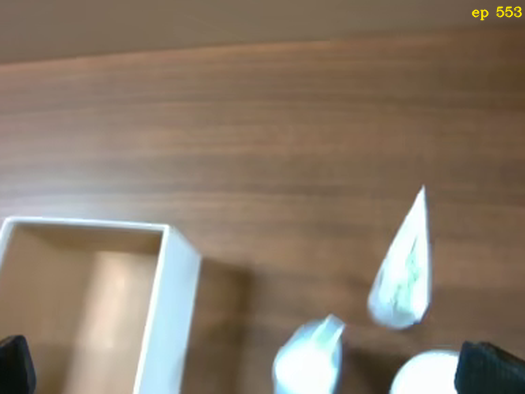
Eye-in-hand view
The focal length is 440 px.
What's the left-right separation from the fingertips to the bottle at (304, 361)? Seen from the wrist camera, the bottle at (304, 361) is offset from the fingertips by 0.030 m to the right.
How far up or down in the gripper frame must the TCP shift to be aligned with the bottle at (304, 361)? The up/down offset of the bottle at (304, 361) from the tool axis, in the end effector's frame, is 0.144 m down.
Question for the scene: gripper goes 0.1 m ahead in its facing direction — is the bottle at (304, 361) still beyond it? Yes
